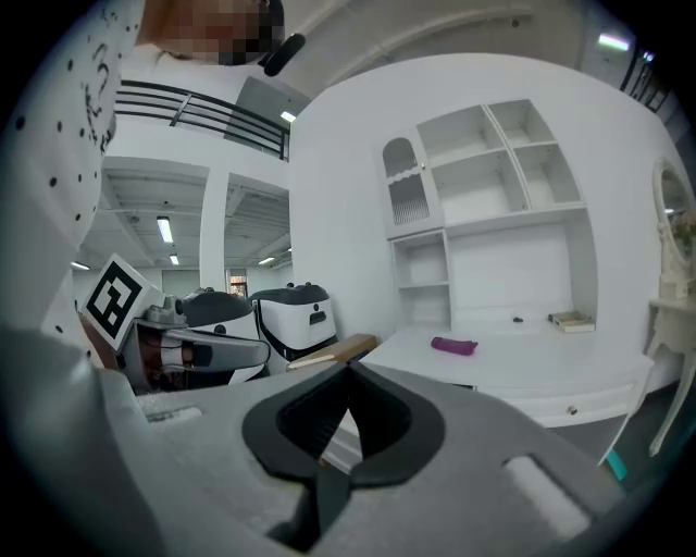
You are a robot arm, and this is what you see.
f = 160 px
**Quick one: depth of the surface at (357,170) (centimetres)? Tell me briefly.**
Around 122.0 centimeters.

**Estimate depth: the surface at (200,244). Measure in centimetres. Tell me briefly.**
Around 113.2 centimeters.

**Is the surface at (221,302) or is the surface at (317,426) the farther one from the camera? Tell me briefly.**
The surface at (221,302) is further away.

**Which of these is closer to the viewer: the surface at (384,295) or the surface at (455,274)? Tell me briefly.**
Closer: the surface at (455,274)

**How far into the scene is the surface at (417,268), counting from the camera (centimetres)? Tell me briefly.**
99.1 centimeters or so.

